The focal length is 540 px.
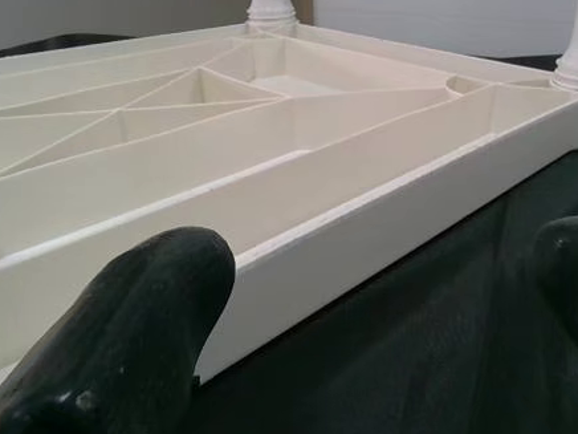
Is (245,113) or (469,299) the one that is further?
(245,113)

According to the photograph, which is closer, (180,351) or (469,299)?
(180,351)

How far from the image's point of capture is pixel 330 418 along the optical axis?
0.137 meters

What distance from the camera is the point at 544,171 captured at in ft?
0.775

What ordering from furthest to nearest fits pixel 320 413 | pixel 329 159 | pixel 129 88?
pixel 129 88 → pixel 329 159 → pixel 320 413

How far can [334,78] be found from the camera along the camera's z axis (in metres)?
0.409

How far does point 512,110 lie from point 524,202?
8.5 cm

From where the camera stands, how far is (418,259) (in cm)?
18.8

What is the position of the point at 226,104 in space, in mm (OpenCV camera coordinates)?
(-33, -61, 290)

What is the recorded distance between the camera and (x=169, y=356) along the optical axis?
77 millimetres

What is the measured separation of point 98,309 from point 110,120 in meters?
0.221

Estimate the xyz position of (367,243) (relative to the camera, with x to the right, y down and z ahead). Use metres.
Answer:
(0.025, 0.008, 0.171)

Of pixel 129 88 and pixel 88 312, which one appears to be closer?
pixel 88 312

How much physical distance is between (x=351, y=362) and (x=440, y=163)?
8.2 cm

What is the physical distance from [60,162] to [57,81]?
164 millimetres

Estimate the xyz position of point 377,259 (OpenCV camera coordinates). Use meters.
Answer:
(0.029, 0.014, 0.176)

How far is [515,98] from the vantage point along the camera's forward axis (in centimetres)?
28.0

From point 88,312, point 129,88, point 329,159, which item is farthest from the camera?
point 129,88

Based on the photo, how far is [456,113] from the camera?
0.845 feet

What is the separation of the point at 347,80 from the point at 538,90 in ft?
0.501

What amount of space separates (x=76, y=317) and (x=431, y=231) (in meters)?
0.146

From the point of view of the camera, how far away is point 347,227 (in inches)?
6.46

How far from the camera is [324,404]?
141 millimetres
